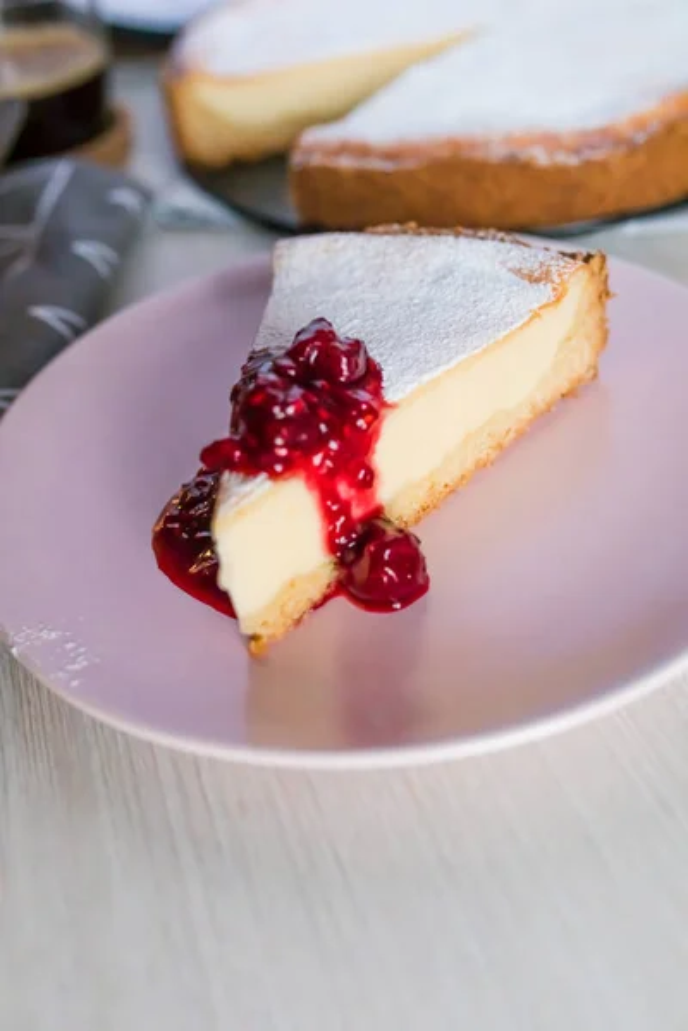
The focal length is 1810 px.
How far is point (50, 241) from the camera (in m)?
0.454
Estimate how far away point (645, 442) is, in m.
0.370
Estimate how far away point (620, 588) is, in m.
0.335
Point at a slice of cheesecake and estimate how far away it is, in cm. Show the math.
Location: (427, 402)
Edges: (221, 585), (537, 248)
Span in pixels = √((537 - 221)² + (585 - 248)²) = 462 px
True span ≈ 9.5 cm
Distance = focal length · true span / span in pixels = 1810 · 9.5 / 462 = 37.2 cm
